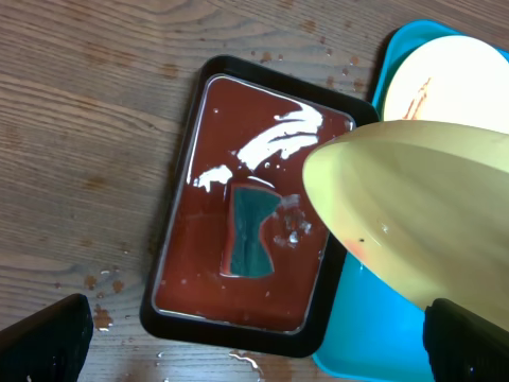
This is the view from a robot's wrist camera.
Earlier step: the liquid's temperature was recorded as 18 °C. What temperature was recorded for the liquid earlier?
The liquid's temperature was recorded as 18 °C.
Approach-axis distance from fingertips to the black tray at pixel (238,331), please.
about 196 millimeters
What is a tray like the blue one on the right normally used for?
A tray is normally used for holding or carrying things.
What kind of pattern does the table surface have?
The table surface has a streaky brown wood-grain pattern.
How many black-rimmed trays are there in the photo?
There is one black-rimmed tray.
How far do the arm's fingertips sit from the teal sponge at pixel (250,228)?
about 251 millimeters
